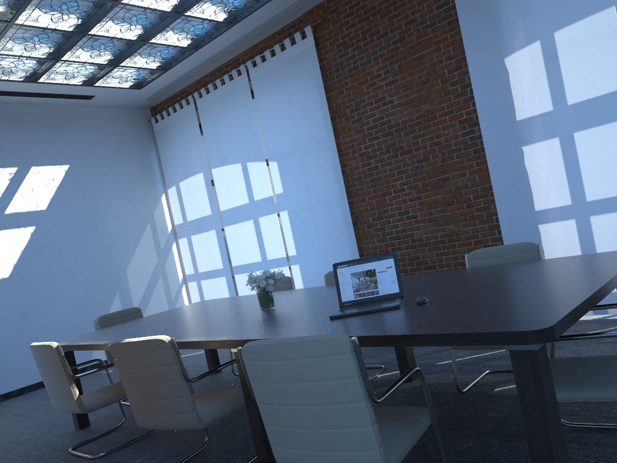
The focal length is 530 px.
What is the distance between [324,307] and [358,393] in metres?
1.56

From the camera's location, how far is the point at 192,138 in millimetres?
8408

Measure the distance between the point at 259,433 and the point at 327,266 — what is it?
4.02 metres

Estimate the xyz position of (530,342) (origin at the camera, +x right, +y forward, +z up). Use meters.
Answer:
(0.76, 1.83, -0.31)

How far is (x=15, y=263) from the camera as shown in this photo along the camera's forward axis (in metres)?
7.33

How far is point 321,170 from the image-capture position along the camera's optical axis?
6.76 metres

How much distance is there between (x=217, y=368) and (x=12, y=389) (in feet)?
17.5

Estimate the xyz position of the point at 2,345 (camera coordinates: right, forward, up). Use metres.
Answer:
(-4.06, 7.08, -1.22)

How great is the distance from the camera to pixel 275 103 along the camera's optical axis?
709cm

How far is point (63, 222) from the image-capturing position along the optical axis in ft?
25.8

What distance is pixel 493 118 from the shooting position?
5.20m

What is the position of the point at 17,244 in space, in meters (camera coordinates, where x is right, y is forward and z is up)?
(-4.02, 7.38, 0.12)

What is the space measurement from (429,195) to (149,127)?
17.7 ft

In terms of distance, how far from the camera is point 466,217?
563 cm

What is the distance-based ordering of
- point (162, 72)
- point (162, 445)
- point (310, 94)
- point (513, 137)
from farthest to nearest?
point (162, 72) → point (310, 94) → point (513, 137) → point (162, 445)

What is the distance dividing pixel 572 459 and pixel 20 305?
7.06 metres

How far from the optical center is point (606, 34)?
175 inches

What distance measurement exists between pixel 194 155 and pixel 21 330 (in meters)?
3.54

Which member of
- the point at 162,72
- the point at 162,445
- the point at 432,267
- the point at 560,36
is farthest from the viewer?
the point at 162,72

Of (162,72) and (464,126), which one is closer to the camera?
(464,126)

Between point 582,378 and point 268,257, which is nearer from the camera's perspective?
point 582,378

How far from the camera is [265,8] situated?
20.6 ft

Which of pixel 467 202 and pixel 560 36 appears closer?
pixel 560 36
